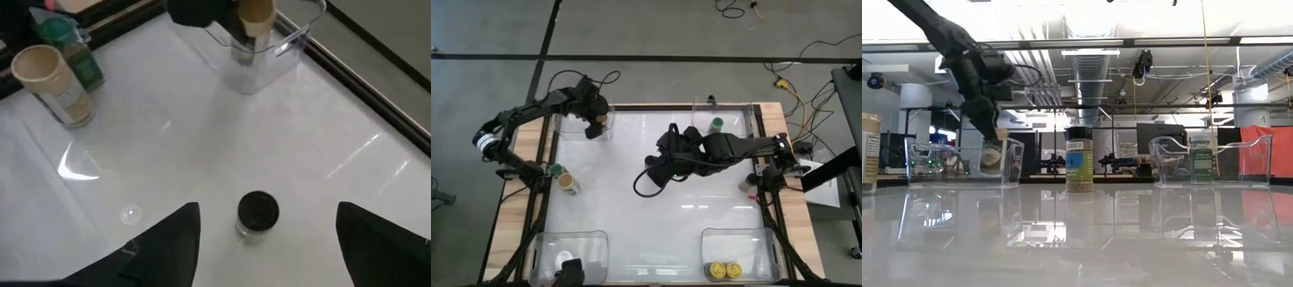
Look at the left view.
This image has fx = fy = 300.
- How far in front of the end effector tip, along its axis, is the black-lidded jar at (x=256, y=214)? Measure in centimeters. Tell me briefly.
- The gripper's remaining advance to be level with the black-lidded jar at (x=256, y=214) is 18.6 cm.
